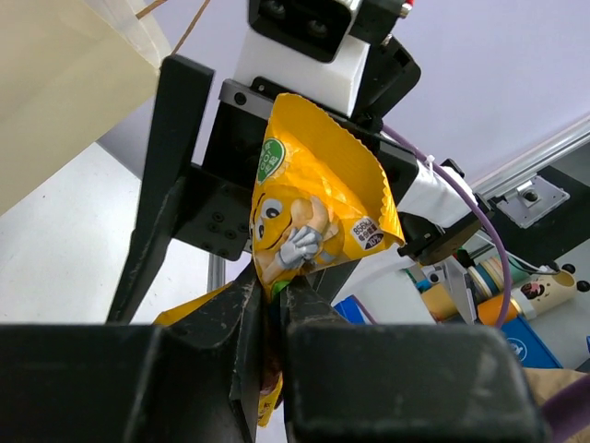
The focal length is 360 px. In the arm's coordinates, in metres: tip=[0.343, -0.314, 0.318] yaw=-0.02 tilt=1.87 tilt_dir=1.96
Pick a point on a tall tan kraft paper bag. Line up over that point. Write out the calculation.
Tall tan kraft paper bag: pixel (72, 77)
Spot straight below the gripper: below the picture
Gap right in the picture ≈ -0.150 m
Gap up in the picture ≈ 0.139 m
Picture right, in the arm's axes = (cos(yaw), sin(yaw)) = (cos(-0.02), sin(-0.02)) = (1.000, -0.020)
Picture up, in the arm's axes = (-sin(yaw), cos(yaw)) = (0.020, 1.000)
Move = gap right * picture right + gap up * picture up = -0.150 * (1.000, -0.020) + 0.139 * (0.020, 1.000) = (-0.147, 0.142) m
Target = tip + move = (0.343, -0.314) + (-0.147, 0.142) = (0.196, -0.172) m
Length of the move = sqrt((-0.147)^2 + 0.142^2) = 0.204 m
Lined up to begin with (within 0.02 m)? 0.204 >= 0.02, so no
